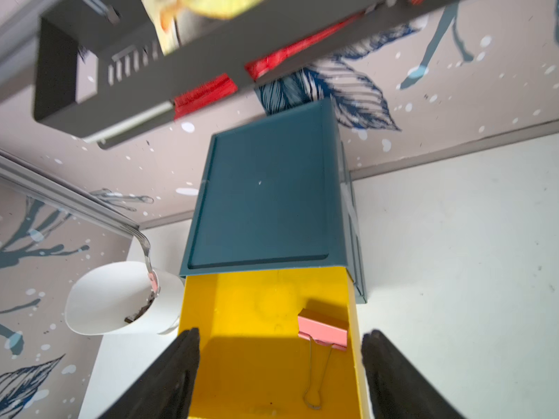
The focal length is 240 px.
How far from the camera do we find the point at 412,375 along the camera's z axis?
68mm

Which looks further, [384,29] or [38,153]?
[38,153]

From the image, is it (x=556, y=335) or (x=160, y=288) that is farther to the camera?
(x=160, y=288)

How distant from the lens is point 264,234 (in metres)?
0.246

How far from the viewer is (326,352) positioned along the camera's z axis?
23.9cm

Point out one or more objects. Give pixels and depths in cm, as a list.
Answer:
- yellow drawer [251, 301]: 29.2 cm
- stowed pink clip [322, 329]: 23.9 cm

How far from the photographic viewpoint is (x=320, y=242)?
0.715 feet

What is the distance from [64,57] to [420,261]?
52.7 cm

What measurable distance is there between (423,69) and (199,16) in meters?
0.363

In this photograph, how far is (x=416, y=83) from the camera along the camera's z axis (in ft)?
1.269

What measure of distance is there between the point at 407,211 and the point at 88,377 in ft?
2.648

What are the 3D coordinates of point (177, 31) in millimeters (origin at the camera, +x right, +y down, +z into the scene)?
(-72, -116, 163)

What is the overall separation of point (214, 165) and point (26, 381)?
596mm

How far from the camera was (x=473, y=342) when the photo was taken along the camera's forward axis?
1.043ft

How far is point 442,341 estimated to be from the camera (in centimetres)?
33.0

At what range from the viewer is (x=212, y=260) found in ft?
0.842

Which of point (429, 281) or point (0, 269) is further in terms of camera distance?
point (0, 269)

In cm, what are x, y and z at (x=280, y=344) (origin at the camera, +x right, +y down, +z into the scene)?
(0.1, 13.8, 25.9)
